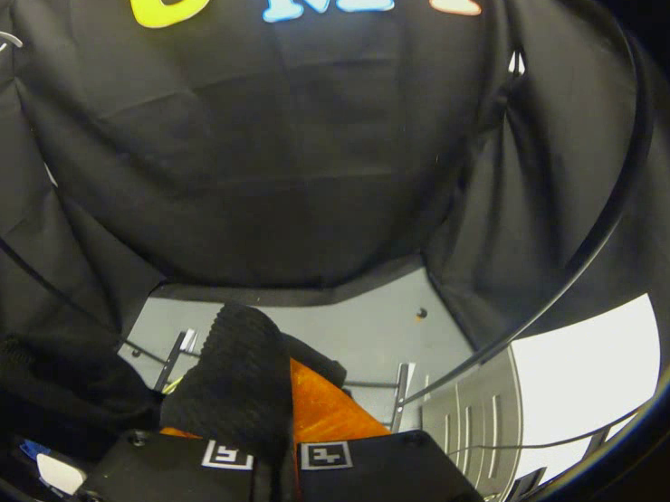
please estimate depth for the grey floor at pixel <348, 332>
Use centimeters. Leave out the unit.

108.1

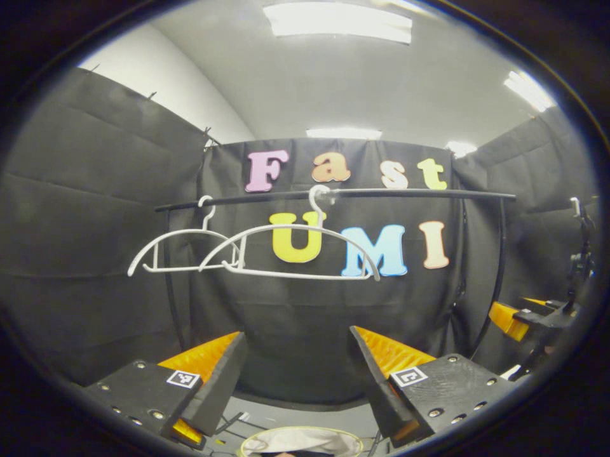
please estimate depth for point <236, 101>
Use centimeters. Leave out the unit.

228.6

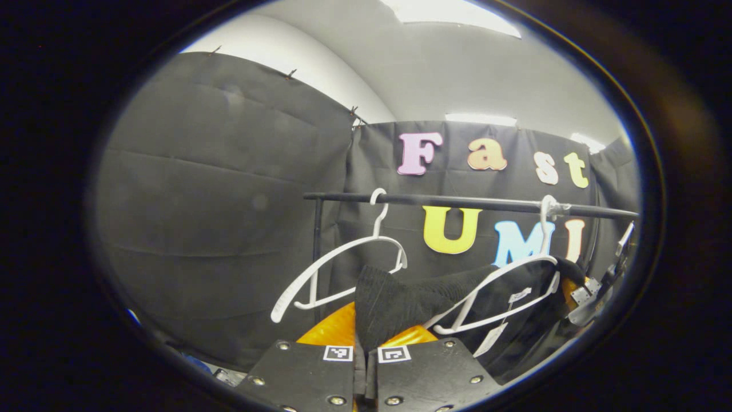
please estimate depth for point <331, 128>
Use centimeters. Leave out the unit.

111.7

